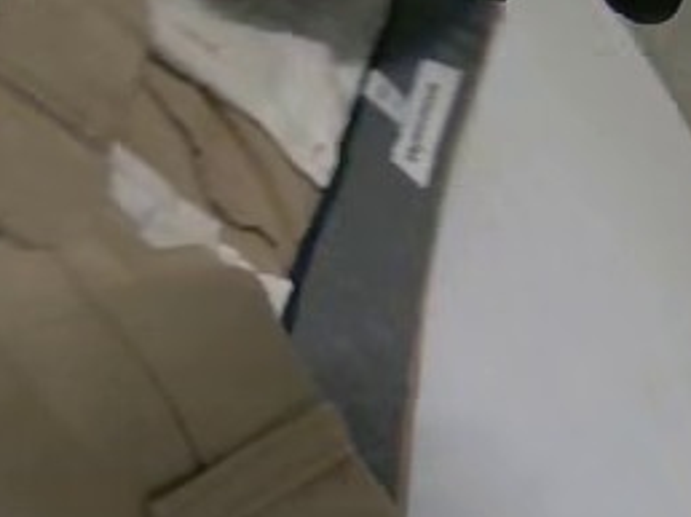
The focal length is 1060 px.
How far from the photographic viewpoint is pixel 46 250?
0.896ft

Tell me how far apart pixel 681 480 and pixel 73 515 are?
0.270m

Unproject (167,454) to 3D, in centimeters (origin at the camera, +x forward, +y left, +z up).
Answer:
(25.6, 4.2, -4.7)

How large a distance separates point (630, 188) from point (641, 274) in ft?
0.257

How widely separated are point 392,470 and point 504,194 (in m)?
0.194

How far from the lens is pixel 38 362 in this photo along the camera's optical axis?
9.79 inches

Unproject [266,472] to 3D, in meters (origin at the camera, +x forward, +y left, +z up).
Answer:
(0.266, 0.020, -0.054)

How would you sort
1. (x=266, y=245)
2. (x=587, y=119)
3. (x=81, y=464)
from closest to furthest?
1. (x=81, y=464)
2. (x=266, y=245)
3. (x=587, y=119)

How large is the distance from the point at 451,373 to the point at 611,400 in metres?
0.095

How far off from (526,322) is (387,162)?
0.083m

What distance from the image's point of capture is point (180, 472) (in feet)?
0.837

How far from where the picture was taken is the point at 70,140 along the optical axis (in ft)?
1.012

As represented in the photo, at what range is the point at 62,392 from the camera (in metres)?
0.249

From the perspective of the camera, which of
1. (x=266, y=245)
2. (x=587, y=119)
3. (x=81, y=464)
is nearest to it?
(x=81, y=464)

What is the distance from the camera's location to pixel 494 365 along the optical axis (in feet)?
1.247

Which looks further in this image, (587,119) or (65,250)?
(587,119)

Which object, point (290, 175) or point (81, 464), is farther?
point (290, 175)

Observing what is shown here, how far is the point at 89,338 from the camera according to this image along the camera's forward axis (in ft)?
0.848

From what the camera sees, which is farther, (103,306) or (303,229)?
(303,229)

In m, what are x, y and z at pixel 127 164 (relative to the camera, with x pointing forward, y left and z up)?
(0.319, 0.063, 0.027)

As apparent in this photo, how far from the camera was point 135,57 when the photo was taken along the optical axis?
0.351 m

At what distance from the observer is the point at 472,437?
1.138 feet

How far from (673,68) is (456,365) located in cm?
46.2
